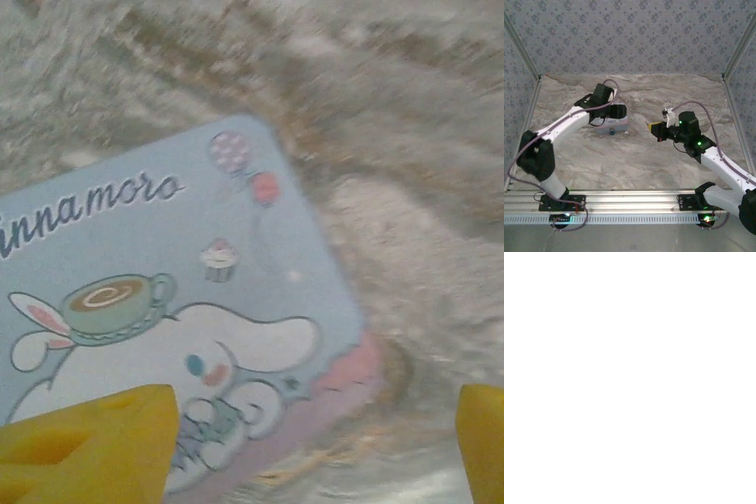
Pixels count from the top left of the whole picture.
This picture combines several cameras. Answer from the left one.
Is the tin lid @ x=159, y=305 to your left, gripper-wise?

Yes

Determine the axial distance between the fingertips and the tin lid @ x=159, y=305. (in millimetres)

57 millimetres

